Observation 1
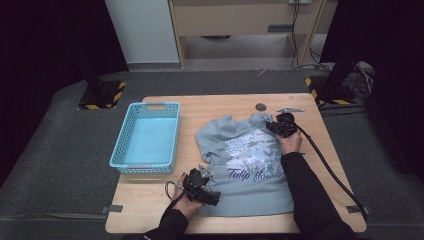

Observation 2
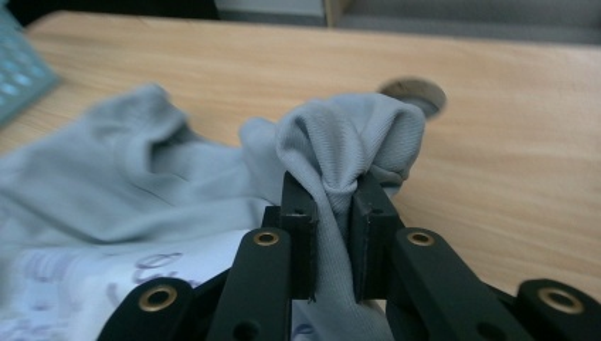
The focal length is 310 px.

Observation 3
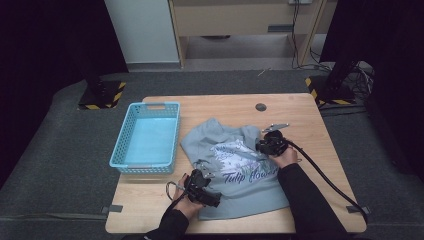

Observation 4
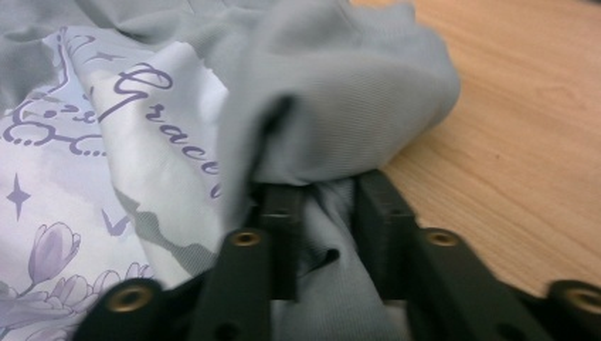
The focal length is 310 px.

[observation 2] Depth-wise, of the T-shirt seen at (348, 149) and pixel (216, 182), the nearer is the T-shirt seen at (348, 149).
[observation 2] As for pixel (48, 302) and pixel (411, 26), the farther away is pixel (411, 26).
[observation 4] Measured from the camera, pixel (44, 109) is 147 mm away.
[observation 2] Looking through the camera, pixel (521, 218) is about 155 mm away.
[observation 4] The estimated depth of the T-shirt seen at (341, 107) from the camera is 81 mm.
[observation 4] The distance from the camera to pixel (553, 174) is 126 mm.
